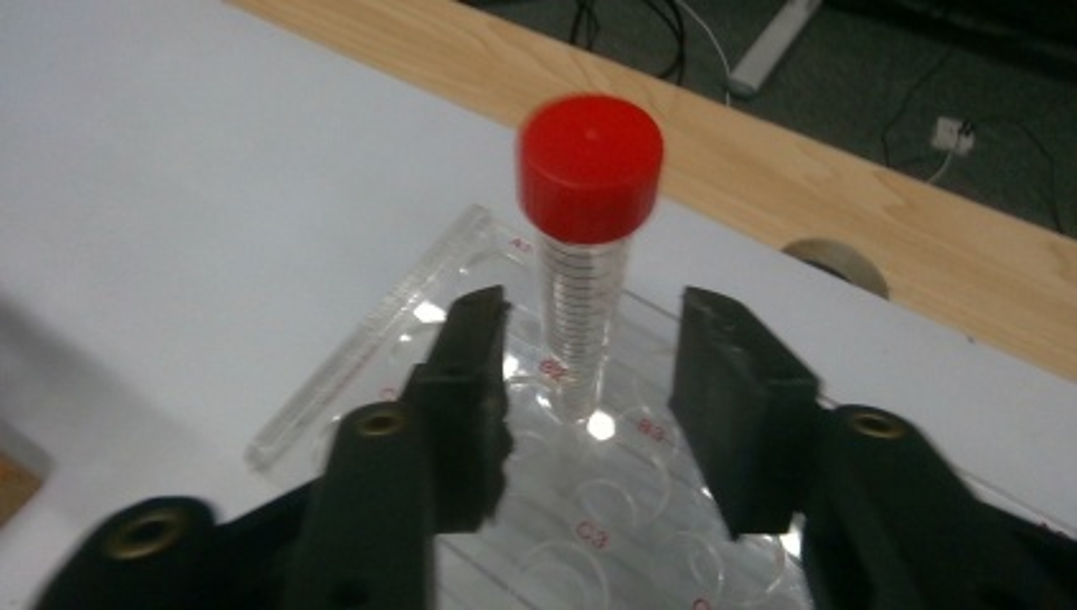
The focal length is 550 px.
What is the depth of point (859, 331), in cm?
20.8
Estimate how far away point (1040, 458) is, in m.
0.184
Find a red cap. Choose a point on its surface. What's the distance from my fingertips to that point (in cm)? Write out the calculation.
Where the fingertips would meet: at (581, 336), depth ≈ 11.2 cm
Red cap: at (588, 158), depth ≈ 7.5 cm
Forward = object depth − fingertip depth = 7.5 − 11.2 = -3.7 cm
Right of the fingertips ≈ -0.2 cm
Down from the fingertips ≈ -2.6 cm
Distance = √(forward² + right² + down²) = √((-3.7)² + (-0.2)² + (-2.6)²) = 4.5 cm
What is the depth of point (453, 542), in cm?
16.6
